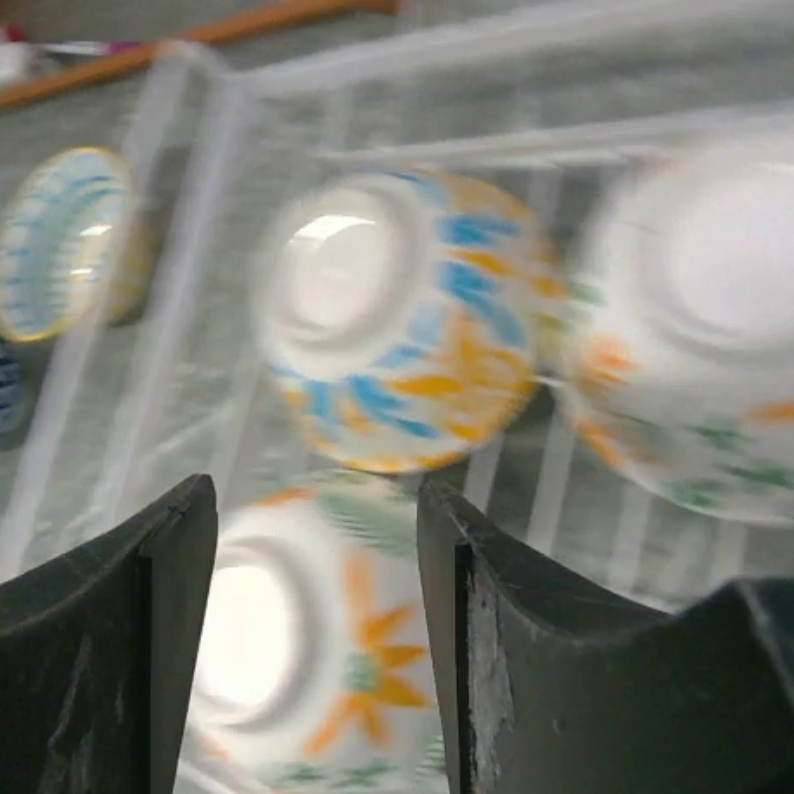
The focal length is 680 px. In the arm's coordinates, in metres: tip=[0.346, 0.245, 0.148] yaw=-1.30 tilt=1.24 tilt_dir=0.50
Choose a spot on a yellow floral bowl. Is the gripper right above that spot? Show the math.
Yellow floral bowl: at (403, 310)
Spot straight below the gripper: (537, 542)
Error right in the picture: about -0.005 m
Error up in the picture: about 0.062 m
Picture right, in the arm's axes = (cos(yaw), sin(yaw)) = (cos(-1.30), sin(-1.30)) = (0.267, -0.964)
Picture up, in the arm's axes = (-sin(yaw), cos(yaw)) = (0.964, 0.267)
Move = error right * picture right + error up * picture up = -0.005 * (0.267, -0.964) + 0.062 * (0.964, 0.267) = (0.058, 0.021) m
New position = tip + move = (0.346, 0.245) + (0.058, 0.021) = (0.404, 0.266) m
Distance to move = sqrt(0.058^2 + 0.021^2) = 0.062 m
Lined up (within 0.02 m)? 0.062 >= 0.02, so no
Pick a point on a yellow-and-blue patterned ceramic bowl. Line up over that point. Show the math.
Yellow-and-blue patterned ceramic bowl: at (73, 234)
Spot straight below the gripper: (537, 542)
Error right in the picture: about -0.283 m
Error up in the picture: about 0.213 m
Picture right, in the arm's axes = (cos(yaw), sin(yaw)) = (cos(-1.30), sin(-1.30)) = (0.267, -0.964)
Picture up, in the arm's axes = (-sin(yaw), cos(yaw)) = (0.964, 0.267)
Move = error right * picture right + error up * picture up = -0.283 * (0.267, -0.964) + 0.213 * (0.964, 0.267) = (0.130, 0.330) m
New position = tip + move = (0.346, 0.245) + (0.130, 0.330) = (0.476, 0.575) m
Distance to move = sqrt(0.130^2 + 0.330^2) = 0.355 m
Lined up before the move (within 0.02 m)? 0.355 >= 0.02, so no
